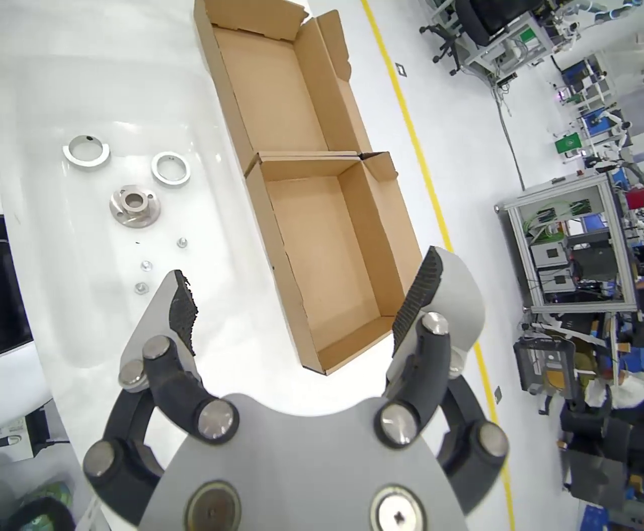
viewer distance to the flanged hub at (134, 206) (cm): 30.1
further back: pixel (95, 434) or pixel (294, 218): pixel (294, 218)
excess range of pixel (545, 312) relative to pixel (393, 64) (cm): 42.6
pixel (509, 153) range from camera (cm): 300.7
distance from camera to pixel (124, 79) (cm): 32.7
camera range to pixel (303, 351) (cm): 36.3
true distance the flanged hub at (134, 206) to pixel (124, 79) (cm): 19.7
real distance pixel (95, 434) to pixel (393, 64) (cm): 273.9
